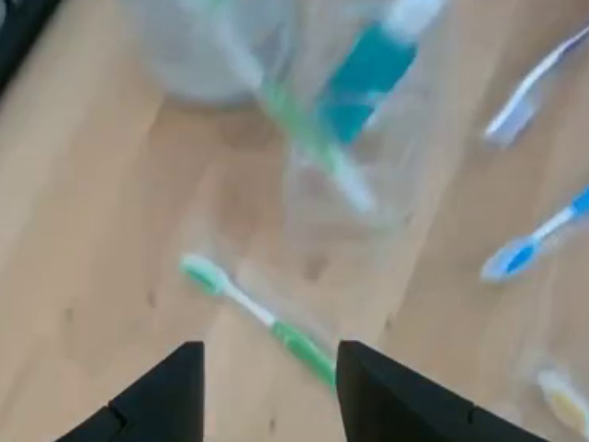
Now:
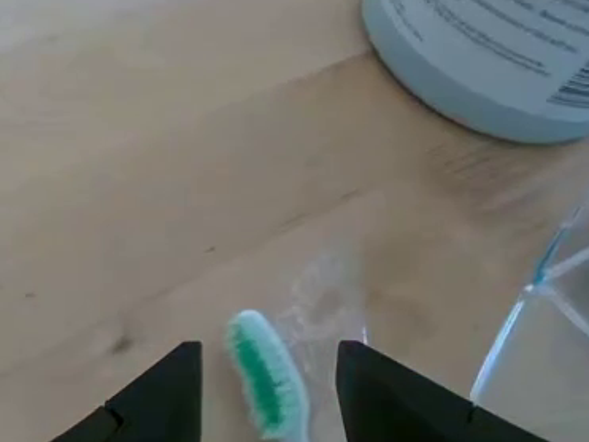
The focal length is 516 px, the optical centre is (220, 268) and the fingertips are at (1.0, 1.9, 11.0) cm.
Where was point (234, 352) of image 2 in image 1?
[188, 275]
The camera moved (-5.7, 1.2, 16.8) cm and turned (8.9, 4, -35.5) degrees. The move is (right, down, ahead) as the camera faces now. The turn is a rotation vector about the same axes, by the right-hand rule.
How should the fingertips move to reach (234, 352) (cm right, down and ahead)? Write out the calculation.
In image 1: (188, 275)
Lens distortion: small
With the camera's turn undone = (188, 275) rotated by (-8.9, -4, 35.5) degrees = (131, 320)
Shift in x = 131 - 234 = -103 px
Pixels from centre = 131 - 220 = -89 px
Depth = (focal length * move right - pixels from centre * move ahead) / shift = (516 * (-5.7) - (-89) * 16.8) / (-103) = (-2941.2 - (-1495.2)) / (-103) = -1446 / (-103) = 14.0 cm
Right of the camera = (x - centre x) * depth / focal length = (234 - 220) * 14.0 / 516 = 0.4 cm
Down from the camera = (y - centre y) * depth / focal length = (352 - 268) * 14.0 / 516 = 2.3 cm
Offset = (right, down, depth) - fingertips = (0.4, 2.3, 14.0) - (1.0, 1.9, 11.0) = (-0.6, 0.4, 3.0) cm
If I closed now, would that point be between the fingertips? no
